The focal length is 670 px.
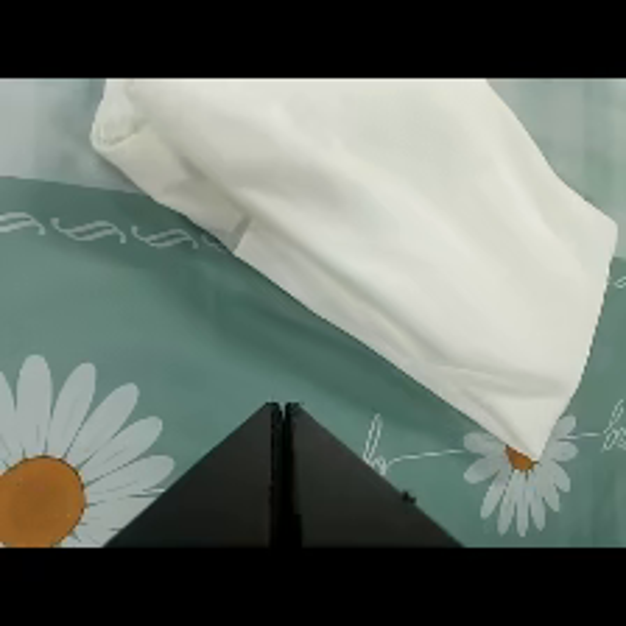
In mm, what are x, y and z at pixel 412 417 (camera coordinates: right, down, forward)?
(70, 55, 392)

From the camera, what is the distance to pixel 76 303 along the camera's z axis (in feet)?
0.933

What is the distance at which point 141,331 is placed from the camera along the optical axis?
300 mm

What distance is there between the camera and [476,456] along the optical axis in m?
0.422

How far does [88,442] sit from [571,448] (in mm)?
350

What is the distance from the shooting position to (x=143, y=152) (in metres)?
0.292

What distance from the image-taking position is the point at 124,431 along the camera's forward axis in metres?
0.293

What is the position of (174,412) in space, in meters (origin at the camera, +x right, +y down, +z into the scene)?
(-0.053, 0.040, 0.307)

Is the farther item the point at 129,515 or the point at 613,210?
the point at 613,210

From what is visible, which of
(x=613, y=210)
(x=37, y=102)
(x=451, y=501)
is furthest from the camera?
(x=613, y=210)

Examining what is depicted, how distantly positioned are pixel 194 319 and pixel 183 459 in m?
0.065

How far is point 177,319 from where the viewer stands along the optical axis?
31.0 cm

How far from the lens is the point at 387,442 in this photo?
379 millimetres

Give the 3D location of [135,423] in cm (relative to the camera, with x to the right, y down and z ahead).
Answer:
(-6.9, 4.4, 29.6)

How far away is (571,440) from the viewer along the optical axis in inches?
18.94

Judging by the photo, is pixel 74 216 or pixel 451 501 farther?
pixel 451 501

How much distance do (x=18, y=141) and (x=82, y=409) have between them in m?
0.113

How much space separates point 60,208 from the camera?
0.926 feet

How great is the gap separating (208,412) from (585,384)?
12.20 inches

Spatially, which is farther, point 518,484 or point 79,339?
point 518,484

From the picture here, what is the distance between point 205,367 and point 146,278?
50 mm

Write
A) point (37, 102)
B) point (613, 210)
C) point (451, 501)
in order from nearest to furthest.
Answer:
point (37, 102) → point (451, 501) → point (613, 210)

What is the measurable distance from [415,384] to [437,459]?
49 millimetres
